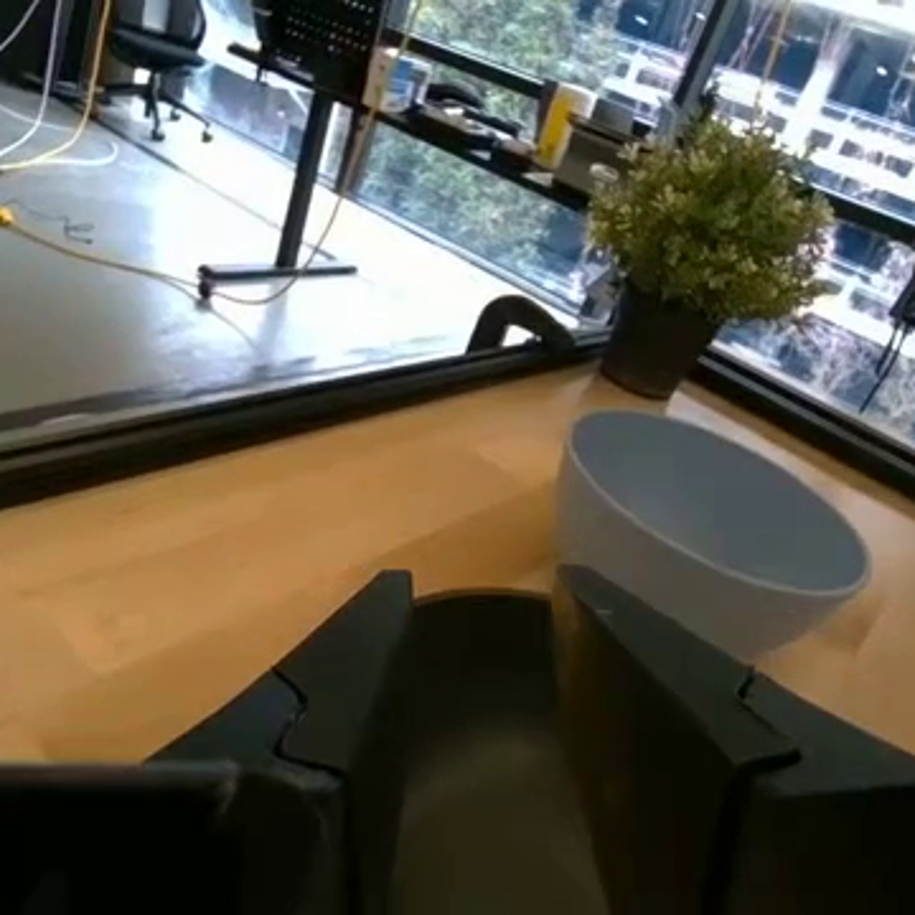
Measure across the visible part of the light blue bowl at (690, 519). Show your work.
True size ≈ 12.8 cm
Opposite edges: (564, 456), (837, 603)
Size in the image = √((837 − 564)² + (603 − 456)²) = 310 px
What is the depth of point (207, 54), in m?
4.014
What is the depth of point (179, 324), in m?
2.558
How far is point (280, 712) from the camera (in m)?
0.066
